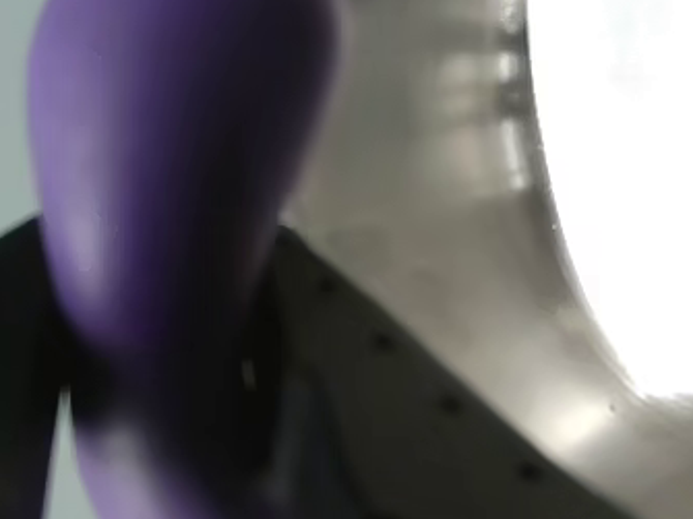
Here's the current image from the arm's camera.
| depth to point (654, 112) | 243 millimeters |
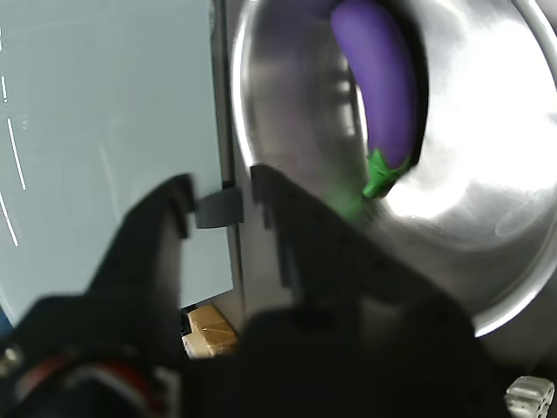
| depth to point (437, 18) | 191 millimeters |
